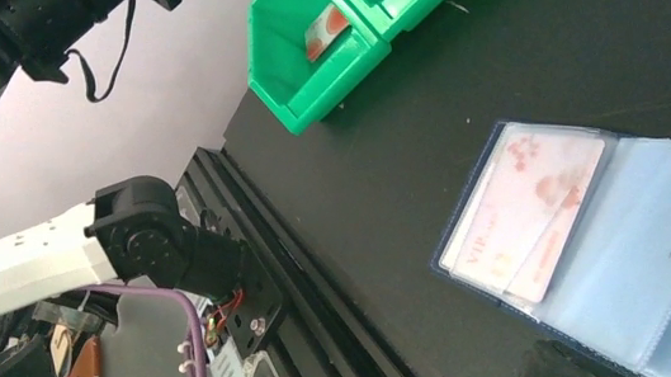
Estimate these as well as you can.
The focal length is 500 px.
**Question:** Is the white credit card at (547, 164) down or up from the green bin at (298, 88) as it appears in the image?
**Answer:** Down

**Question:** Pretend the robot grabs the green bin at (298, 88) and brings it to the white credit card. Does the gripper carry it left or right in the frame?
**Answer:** Right

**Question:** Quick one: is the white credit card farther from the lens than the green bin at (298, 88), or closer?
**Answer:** Closer

